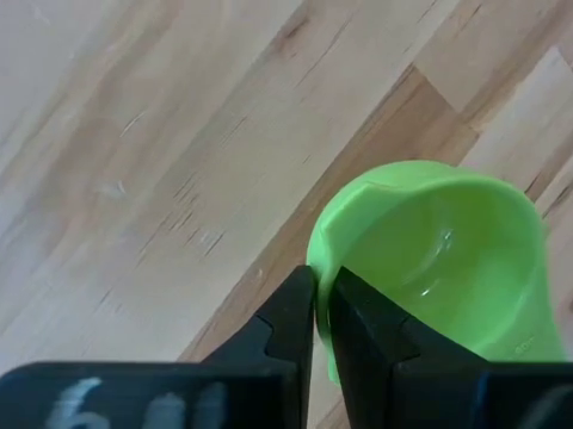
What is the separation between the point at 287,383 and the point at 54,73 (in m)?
0.121

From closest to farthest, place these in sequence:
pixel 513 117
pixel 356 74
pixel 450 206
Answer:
1. pixel 450 206
2. pixel 356 74
3. pixel 513 117

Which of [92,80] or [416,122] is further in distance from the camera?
[416,122]

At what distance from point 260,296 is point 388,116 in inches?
3.29

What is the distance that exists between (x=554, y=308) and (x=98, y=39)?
22.6 cm

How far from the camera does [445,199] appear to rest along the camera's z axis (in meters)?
0.115

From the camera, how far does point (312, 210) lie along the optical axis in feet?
0.477

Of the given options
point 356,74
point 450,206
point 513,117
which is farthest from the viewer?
point 513,117

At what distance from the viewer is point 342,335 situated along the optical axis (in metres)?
0.088

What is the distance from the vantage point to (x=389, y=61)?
142 mm

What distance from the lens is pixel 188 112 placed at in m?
0.128

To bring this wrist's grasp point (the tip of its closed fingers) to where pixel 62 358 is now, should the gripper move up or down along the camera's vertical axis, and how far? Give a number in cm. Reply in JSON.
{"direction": "down", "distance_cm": 3.0}

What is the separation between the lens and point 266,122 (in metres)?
0.135

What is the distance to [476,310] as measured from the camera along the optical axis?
0.395 feet

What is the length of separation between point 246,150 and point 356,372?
0.083 m

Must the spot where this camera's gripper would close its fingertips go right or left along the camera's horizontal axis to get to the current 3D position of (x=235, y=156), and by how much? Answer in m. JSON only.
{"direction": "left", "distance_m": 0.028}

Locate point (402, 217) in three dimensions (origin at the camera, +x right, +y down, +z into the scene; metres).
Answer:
(0.036, 0.001, 0.119)

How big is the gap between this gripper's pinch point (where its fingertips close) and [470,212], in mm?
49

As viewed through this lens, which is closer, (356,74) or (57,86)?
(57,86)

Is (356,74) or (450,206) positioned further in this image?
(356,74)

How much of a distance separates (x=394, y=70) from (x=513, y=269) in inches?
3.17

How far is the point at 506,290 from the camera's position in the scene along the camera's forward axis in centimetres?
11.7

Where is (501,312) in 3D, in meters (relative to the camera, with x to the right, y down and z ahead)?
(0.066, 0.030, 0.117)

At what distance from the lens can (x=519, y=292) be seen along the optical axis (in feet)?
0.378

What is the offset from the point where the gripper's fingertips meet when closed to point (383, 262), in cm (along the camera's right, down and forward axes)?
(2.0, -0.5, 1.4)

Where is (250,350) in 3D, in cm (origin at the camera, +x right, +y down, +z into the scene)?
(-0.6, 2.2, 6.1)

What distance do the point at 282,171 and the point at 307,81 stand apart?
3.2 cm
